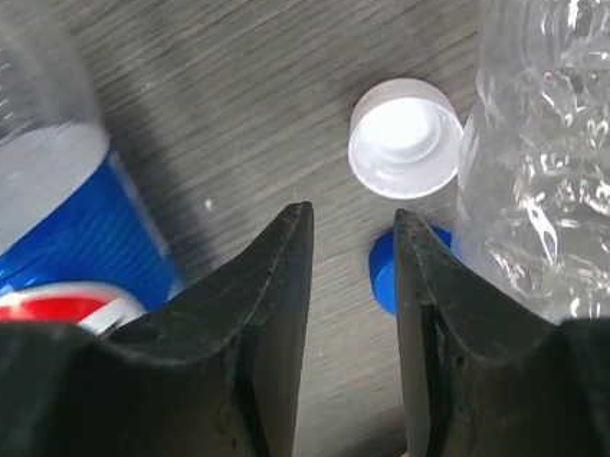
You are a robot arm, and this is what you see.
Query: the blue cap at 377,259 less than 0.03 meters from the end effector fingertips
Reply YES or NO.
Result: NO
